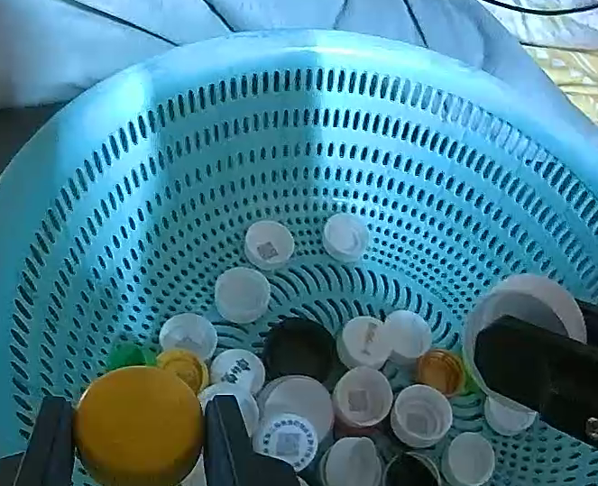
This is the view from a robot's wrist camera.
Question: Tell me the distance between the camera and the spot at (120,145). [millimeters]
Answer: 263 mm

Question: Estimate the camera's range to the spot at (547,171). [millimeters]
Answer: 321 mm

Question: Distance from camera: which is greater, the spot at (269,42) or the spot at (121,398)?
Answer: The spot at (269,42)

